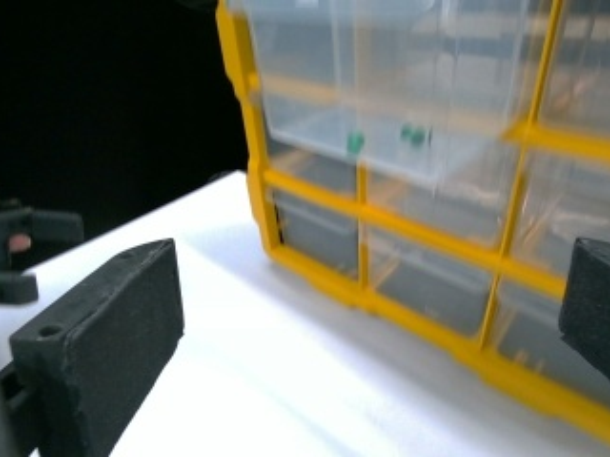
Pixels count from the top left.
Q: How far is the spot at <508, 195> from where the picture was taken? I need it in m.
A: Looks like 0.254 m.
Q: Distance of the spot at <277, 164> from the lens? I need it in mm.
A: Approximately 412 mm.
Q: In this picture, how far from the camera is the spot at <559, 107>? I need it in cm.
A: Somewhere near 21.0 cm.
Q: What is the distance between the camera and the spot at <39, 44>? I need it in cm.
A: Roughly 119.0 cm from the viewpoint.
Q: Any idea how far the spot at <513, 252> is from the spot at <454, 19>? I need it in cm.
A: Somewhere around 18.0 cm.
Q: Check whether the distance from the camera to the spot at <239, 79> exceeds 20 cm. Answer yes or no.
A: Yes.
